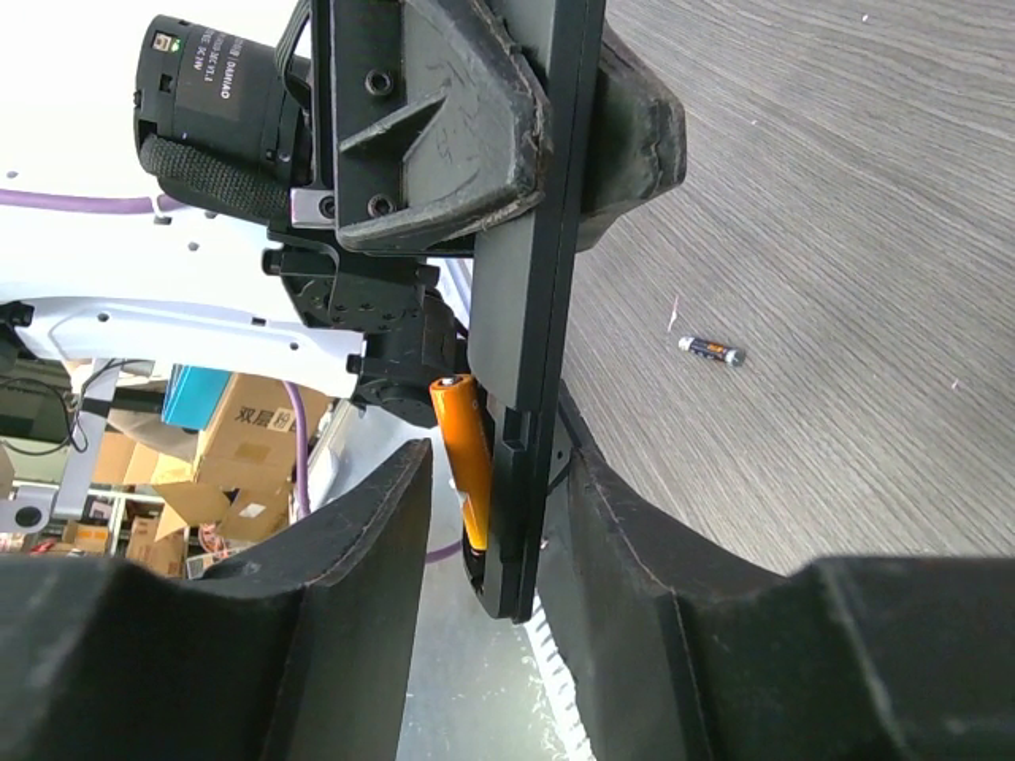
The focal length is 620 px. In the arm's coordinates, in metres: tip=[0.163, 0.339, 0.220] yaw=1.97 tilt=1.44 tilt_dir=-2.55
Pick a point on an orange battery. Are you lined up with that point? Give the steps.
Orange battery: pixel (463, 452)
Where the gripper would land if lowered vertically: (498, 455)
Offset right in the image ≈ 0.003 m
Offset up in the image ≈ -0.002 m
Image right, in the arm's axes = (cos(yaw), sin(yaw)) = (cos(1.97), sin(1.97)) = (-0.389, 0.921)
Image up, in the arm's axes = (-sin(yaw), cos(yaw)) = (-0.921, -0.389)
Move = offset right · image right + offset up · image up = 0.003 · (-0.389, 0.921) + (-0.002) · (-0.921, -0.389) = (0.001, 0.004) m
New position = tip + move = (0.163, 0.339) + (0.001, 0.004) = (0.164, 0.343) m
Distance to move = √(0.001² + 0.004²) = 0.004 m
Lined up (within 0.02 m)? 0.004 < 0.02, so yes
